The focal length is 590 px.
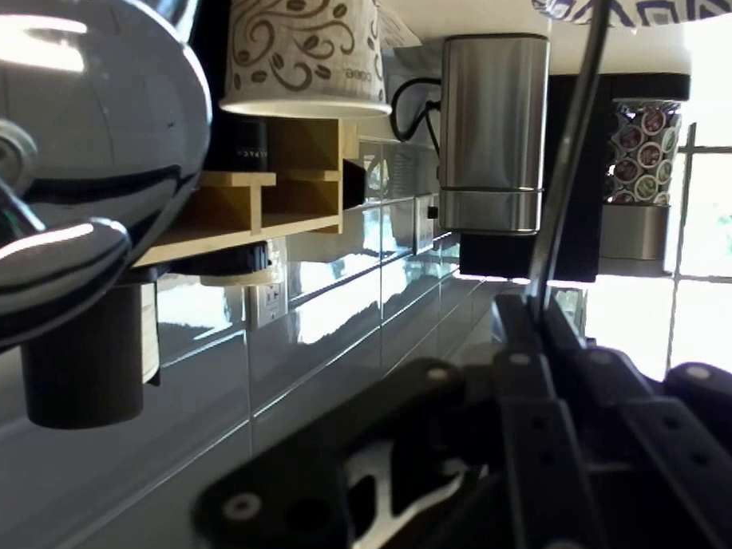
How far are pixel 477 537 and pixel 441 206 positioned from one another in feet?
2.021

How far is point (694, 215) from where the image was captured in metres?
3.765

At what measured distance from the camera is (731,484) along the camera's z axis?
7.7cm

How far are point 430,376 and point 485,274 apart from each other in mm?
829

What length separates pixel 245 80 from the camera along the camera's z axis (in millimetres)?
283

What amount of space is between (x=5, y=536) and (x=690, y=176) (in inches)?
165.15

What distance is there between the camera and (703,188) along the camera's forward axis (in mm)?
3713

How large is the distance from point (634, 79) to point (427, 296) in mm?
617

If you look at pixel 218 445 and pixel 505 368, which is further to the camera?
pixel 218 445

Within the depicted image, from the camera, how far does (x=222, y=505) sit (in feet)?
0.285

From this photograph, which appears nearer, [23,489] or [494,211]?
[23,489]

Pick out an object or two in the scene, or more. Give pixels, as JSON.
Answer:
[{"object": "metal spoon", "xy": [570, 158]}]

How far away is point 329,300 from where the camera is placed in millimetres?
814

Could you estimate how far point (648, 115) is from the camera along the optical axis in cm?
101.9

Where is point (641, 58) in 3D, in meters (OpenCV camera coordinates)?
(0.349, -0.274, 0.715)

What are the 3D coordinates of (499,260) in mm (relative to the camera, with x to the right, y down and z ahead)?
(212, -22, 911)

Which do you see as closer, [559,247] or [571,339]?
[571,339]

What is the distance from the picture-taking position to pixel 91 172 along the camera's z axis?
17.6 cm
